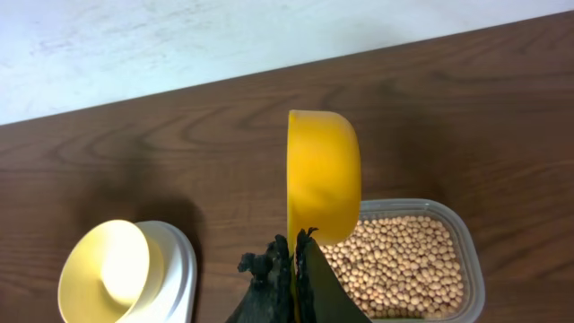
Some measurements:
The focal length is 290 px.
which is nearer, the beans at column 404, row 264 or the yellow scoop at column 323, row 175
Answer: the yellow scoop
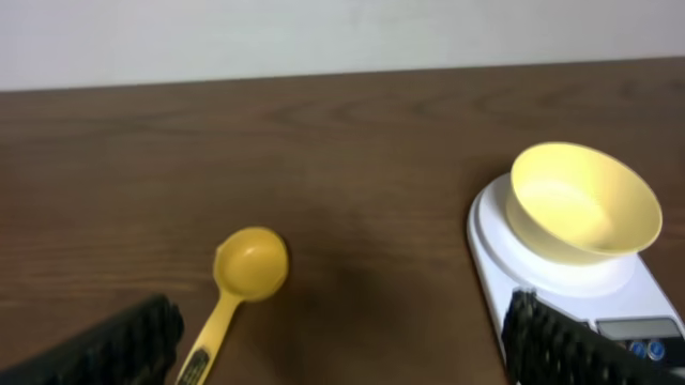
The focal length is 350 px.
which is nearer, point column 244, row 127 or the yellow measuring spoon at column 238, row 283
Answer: the yellow measuring spoon at column 238, row 283
